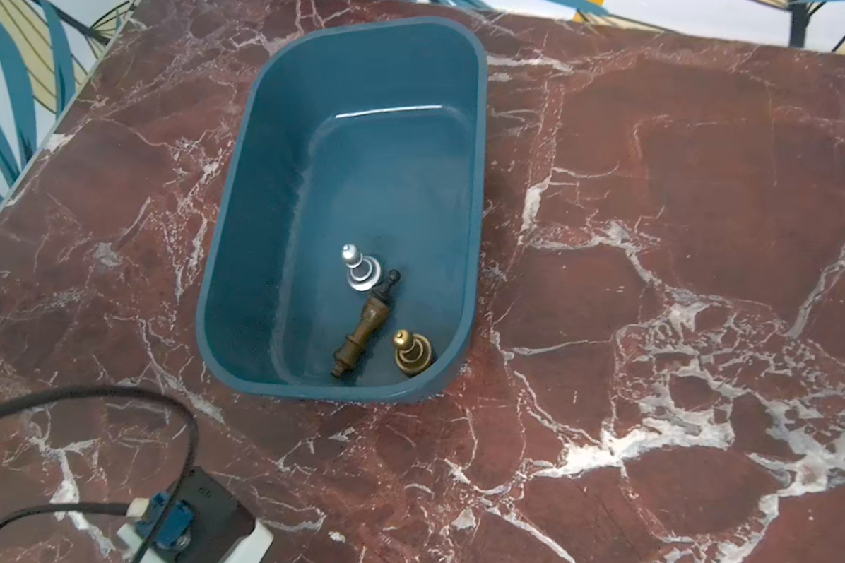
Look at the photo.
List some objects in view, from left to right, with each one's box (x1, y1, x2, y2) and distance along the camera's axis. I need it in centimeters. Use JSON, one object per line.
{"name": "blue plastic bin", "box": [197, 18, 487, 402], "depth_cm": 37.7}
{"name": "brass fitting", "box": [331, 269, 400, 379], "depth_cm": 31.4}
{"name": "brass fitting", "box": [393, 330, 435, 377], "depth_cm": 30.0}

